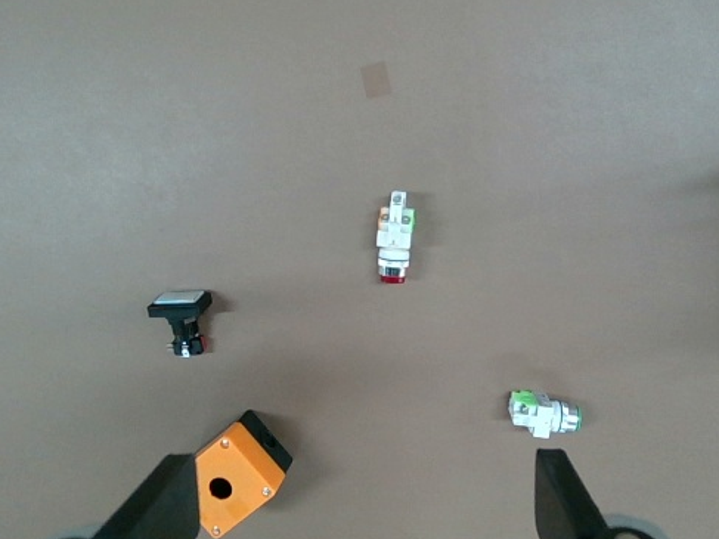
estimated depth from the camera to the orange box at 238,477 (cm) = 53.2
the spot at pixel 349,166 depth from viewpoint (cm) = 53.3
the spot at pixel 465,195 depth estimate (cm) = 52.1
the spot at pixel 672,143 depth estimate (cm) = 48.5
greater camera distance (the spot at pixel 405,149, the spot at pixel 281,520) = spot at pixel 281,520
